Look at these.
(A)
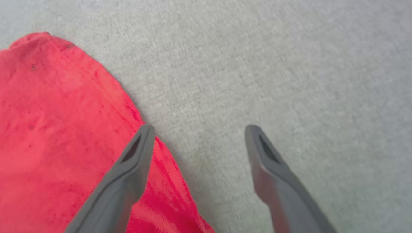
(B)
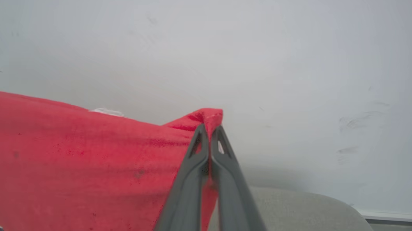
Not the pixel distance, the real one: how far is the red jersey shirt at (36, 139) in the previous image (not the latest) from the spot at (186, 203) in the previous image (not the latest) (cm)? approx. 13.0 centimeters
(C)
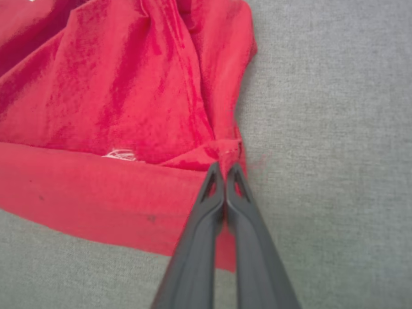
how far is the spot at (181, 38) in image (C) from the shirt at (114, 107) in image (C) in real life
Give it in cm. approx. 7.6 centimeters
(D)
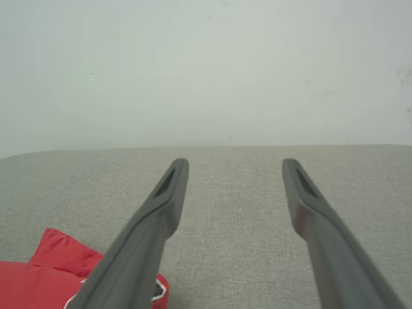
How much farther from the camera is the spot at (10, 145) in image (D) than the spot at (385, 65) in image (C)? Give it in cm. 82.7 centimeters
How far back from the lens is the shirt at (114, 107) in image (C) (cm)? approx. 18.2 centimeters
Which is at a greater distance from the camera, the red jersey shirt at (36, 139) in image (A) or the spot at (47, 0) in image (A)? the spot at (47, 0) in image (A)
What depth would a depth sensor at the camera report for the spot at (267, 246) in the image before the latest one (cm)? approx. 6.3 centimeters
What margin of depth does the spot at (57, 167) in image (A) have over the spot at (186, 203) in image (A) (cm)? approx. 2.5 centimeters
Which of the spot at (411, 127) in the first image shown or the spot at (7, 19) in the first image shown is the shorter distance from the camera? the spot at (411, 127) in the first image shown
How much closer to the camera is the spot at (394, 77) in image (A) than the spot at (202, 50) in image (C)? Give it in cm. 3.3 centimeters
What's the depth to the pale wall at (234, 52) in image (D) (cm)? approx. 58.4 centimeters
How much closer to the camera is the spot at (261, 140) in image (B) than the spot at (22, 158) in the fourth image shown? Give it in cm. 18.0 centimeters
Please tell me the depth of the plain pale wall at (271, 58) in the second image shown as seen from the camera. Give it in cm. approx. 35.6 centimeters
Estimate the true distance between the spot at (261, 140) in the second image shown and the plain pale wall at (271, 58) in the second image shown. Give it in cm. approx. 21.1 centimeters
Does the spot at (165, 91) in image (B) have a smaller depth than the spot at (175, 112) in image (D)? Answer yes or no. yes
